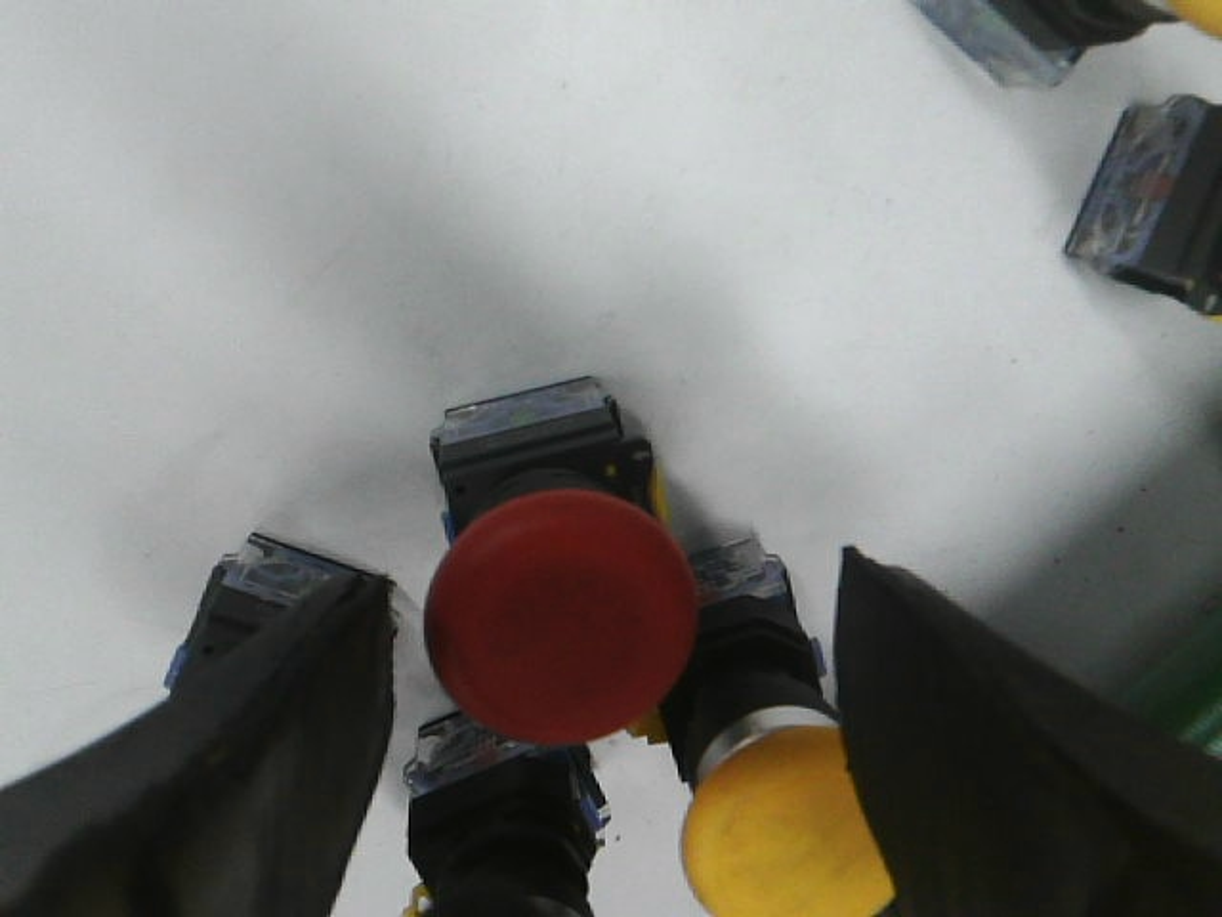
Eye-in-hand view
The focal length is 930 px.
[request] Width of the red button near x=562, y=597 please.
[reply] 0.037 m
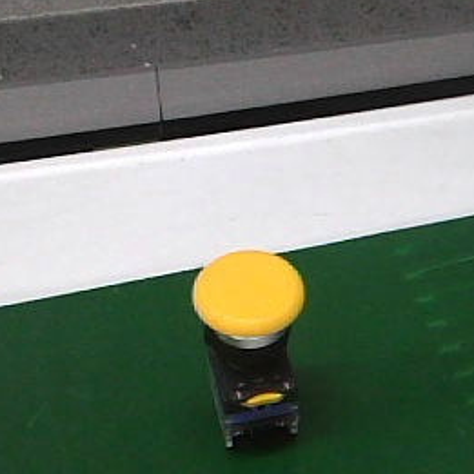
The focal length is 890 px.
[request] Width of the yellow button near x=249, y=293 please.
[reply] 0.036 m
